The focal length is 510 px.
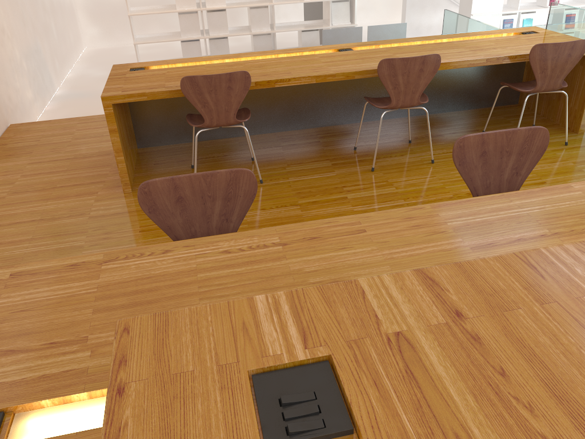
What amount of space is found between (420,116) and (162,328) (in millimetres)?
3775

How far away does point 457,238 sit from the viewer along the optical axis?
4.68 ft

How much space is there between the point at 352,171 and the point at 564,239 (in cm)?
190

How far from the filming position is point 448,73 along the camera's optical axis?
13.0 ft

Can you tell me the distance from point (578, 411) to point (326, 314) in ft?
0.89

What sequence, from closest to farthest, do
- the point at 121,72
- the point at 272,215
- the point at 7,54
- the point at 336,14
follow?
1. the point at 272,215
2. the point at 121,72
3. the point at 7,54
4. the point at 336,14

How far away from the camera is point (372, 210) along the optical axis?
279 cm

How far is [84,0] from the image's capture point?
9520 millimetres

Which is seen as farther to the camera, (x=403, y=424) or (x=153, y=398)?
(x=153, y=398)

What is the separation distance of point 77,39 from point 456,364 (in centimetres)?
1033

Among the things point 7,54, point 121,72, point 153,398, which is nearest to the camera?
point 153,398

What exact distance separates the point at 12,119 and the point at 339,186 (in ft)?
13.5

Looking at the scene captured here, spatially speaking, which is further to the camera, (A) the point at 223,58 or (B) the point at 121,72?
(A) the point at 223,58

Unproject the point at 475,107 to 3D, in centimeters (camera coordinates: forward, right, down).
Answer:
(414, 150, -92)

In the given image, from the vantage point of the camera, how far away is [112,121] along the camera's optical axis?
2873 millimetres

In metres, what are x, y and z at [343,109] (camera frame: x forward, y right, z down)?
(3.91, 0.39, -0.85)

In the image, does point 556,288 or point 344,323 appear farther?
point 556,288

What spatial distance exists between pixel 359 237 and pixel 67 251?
1736 millimetres

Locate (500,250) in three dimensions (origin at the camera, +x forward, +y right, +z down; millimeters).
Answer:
(1366, 560, 82)

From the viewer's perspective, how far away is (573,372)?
1.70 ft

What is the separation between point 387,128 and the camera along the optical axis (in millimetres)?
3860

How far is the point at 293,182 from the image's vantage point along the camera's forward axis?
10.3 ft

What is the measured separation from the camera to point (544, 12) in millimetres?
9494
